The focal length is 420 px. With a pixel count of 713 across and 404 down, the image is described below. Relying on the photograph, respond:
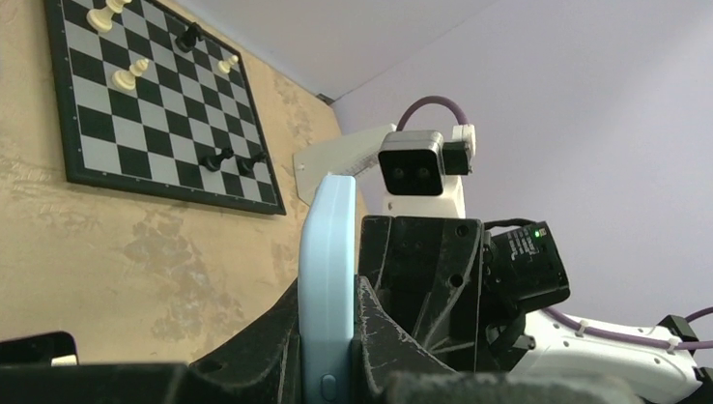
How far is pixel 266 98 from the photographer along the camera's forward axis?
2.606 ft

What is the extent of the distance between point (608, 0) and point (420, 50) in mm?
397

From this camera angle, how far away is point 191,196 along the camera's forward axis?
48.8 centimetres

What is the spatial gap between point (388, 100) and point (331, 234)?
0.980 metres

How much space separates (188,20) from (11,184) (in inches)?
15.56

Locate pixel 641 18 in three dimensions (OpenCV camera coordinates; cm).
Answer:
(55.3, -35.5, 80.9)

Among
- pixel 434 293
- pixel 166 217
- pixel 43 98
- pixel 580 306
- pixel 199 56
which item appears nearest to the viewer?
pixel 434 293

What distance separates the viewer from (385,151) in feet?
0.916

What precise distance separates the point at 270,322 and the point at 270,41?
84.9 cm

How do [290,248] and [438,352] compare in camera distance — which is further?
[290,248]

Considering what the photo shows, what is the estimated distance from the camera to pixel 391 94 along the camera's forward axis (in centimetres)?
103.6

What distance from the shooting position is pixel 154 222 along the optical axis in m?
0.450

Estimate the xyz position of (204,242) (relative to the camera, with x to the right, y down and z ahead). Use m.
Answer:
(-0.185, 0.049, 0.501)

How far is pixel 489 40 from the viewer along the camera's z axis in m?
0.944

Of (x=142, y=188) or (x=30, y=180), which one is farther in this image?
(x=142, y=188)

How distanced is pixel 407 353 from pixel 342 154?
0.663 metres

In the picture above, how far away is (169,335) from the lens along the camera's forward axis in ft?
1.334

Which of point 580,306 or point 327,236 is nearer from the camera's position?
point 327,236

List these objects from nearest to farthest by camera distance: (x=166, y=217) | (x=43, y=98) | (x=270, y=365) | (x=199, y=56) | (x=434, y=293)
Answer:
(x=270, y=365) < (x=434, y=293) < (x=43, y=98) < (x=166, y=217) < (x=199, y=56)

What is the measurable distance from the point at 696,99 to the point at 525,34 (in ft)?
1.130

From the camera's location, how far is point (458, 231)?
0.854ft

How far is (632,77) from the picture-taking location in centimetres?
79.6

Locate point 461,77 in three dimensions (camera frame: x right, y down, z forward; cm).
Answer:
(24.0, -28.4, 95.8)
